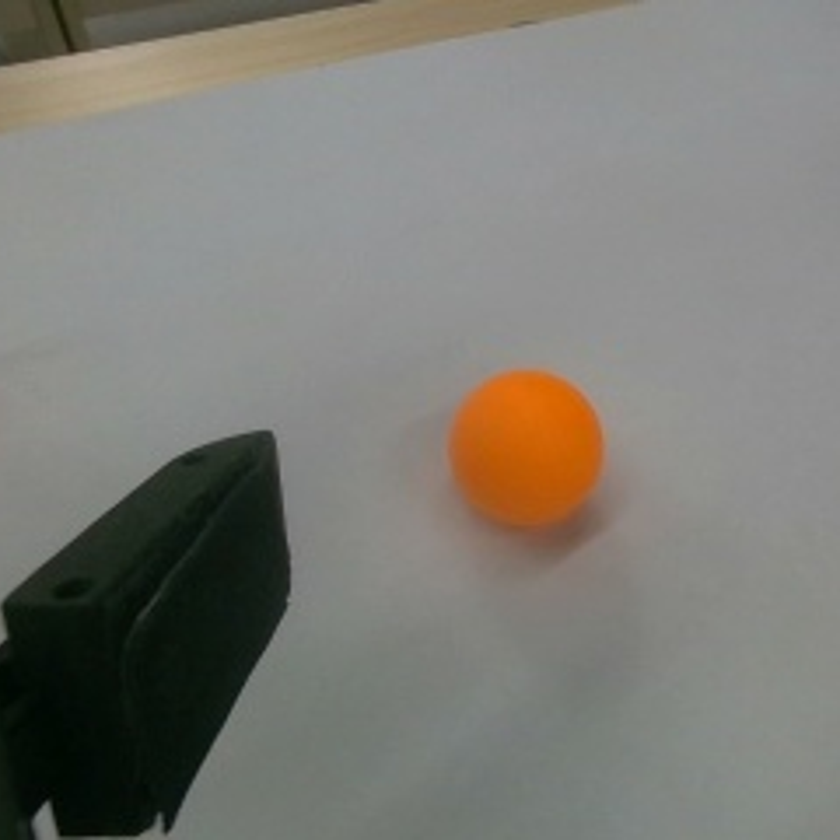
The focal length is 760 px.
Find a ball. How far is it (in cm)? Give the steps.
Position in the image: (526, 449)
Edges: (526, 372), (526, 530)
Apparent span = 530 − 372 = 158 px
Actual span ≈ 3.9 cm
Distance from the camera = focal length × actual span ÷ apparent span = 760 × 3.9 ÷ 158 = 18.8 cm
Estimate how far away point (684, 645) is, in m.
0.19
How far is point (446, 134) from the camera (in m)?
0.32
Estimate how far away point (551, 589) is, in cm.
19.3
